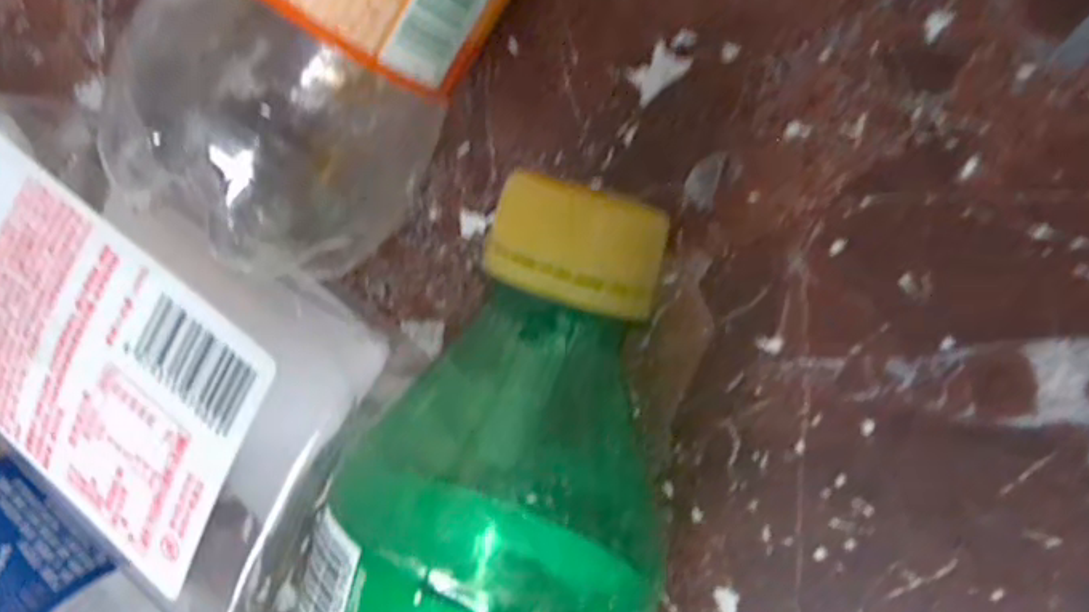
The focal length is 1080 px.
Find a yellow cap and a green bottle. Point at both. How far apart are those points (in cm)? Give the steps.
Yellow cap: at (577, 245), depth: about 17.6 cm
Green bottle: at (492, 539), depth: about 17.2 cm
Gap across the image: about 4.6 cm
Depth gap = 17.6 - 17.2 = 0.4 cm
Distance = sqrt(gap across the image^2 + depth gap^2) = sqrt(4.6^2 + 0.4^2) = 4.6 cm
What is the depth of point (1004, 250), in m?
0.19
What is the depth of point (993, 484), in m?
0.19
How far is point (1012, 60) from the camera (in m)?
0.19
